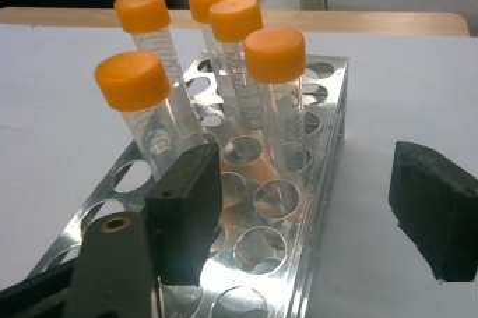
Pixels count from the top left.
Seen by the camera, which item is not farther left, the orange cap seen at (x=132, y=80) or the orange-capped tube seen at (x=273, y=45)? The orange-capped tube.
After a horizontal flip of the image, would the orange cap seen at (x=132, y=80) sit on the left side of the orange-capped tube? No.
